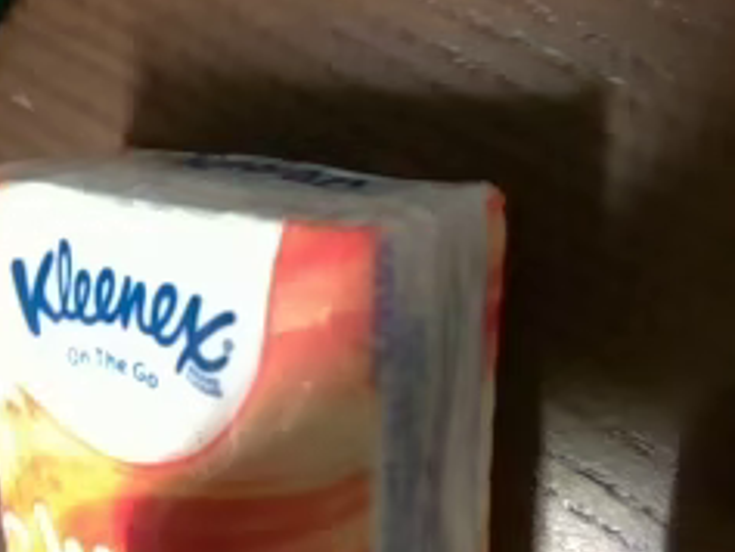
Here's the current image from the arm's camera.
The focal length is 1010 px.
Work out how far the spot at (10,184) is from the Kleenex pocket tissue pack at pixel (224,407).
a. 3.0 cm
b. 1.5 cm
a

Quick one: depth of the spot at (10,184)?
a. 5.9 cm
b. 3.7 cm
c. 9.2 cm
c

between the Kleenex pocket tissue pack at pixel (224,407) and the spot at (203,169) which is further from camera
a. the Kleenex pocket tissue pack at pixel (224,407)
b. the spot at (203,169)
b

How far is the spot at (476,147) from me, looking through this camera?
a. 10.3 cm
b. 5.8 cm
a

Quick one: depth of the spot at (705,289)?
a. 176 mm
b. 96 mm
b

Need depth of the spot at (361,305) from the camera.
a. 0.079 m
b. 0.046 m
a

